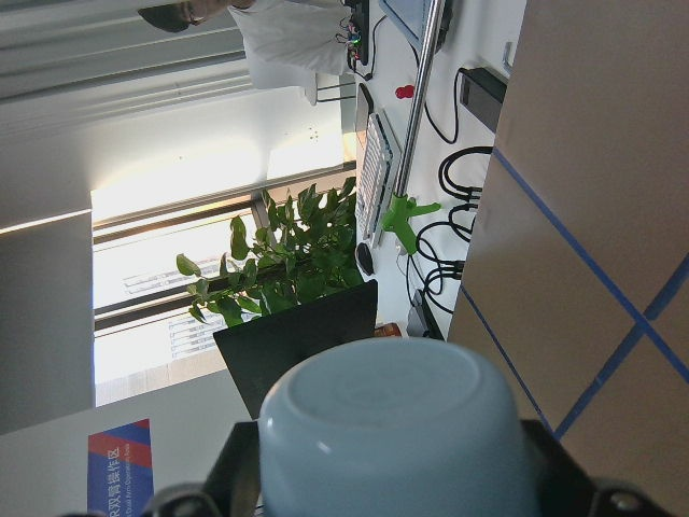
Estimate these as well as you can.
| the point at <552, 142> camera range (inches) | 17.5 |
| measured depth of the point at <590, 162> (inches) | 16.0 |
| the point at <12, 463> depth (from camera) (inches) | 92.8 |
| distance between the point at <510, 35> and the point at <151, 478> (inches) | 94.6 |
| the point at <510, 35> range from camera (inches) | 22.9 |
